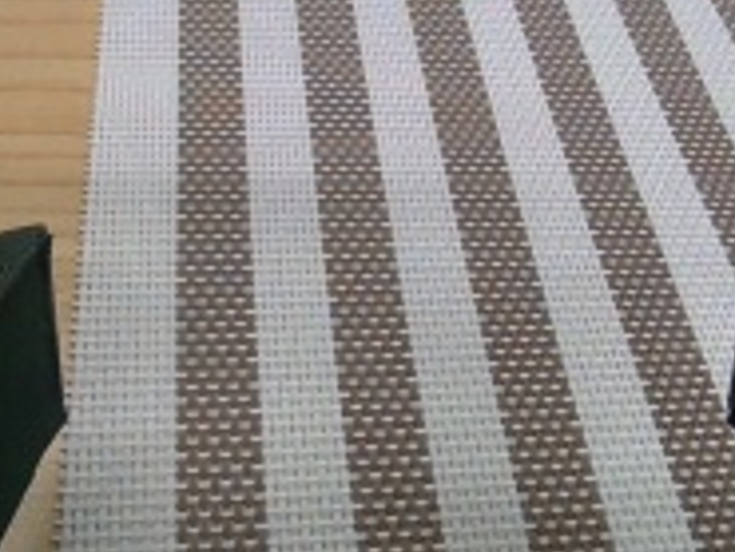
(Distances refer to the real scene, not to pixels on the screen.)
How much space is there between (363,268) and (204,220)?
0.026 metres

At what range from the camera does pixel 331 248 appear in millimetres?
136

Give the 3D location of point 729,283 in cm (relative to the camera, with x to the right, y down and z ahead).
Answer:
(5.9, 0.1, 14.4)

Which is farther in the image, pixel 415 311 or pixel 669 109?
pixel 669 109

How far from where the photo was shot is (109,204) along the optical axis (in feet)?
0.441

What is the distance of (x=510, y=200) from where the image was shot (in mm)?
147

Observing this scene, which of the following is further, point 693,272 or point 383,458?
point 693,272

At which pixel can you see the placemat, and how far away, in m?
[514,148], 0.153 m

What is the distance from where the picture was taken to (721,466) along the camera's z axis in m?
0.125

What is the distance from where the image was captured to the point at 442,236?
14.0 cm

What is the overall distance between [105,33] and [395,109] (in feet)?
0.182

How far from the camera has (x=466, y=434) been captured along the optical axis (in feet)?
0.401

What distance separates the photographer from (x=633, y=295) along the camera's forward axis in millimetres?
140

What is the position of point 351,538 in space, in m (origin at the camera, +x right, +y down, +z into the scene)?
(-0.002, 0.033, 0.112)

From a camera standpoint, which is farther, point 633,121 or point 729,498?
point 633,121

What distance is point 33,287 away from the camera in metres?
0.086

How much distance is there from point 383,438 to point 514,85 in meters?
0.076

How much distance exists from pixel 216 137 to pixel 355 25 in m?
0.040
